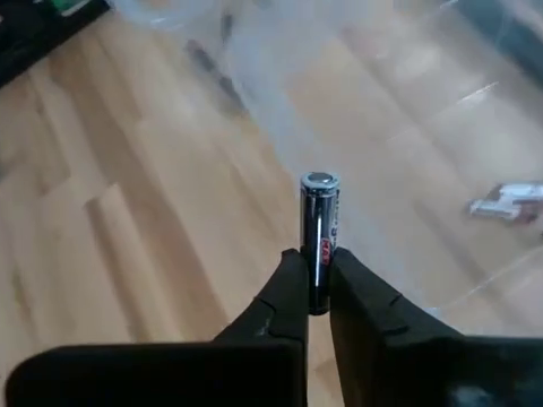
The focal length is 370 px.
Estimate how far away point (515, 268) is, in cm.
26.7
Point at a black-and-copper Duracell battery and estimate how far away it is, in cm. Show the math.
Position in the image: (318, 182)
Endpoints: (320, 172), (320, 313)
Span in pixels = 313 - 172 = 141 px
True span: about 3.6 cm
Depth = focal length * true span / span in pixels = 370 * 3.6 / 141 = 9.4 cm
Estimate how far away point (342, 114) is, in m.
0.336
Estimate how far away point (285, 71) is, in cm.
36.4
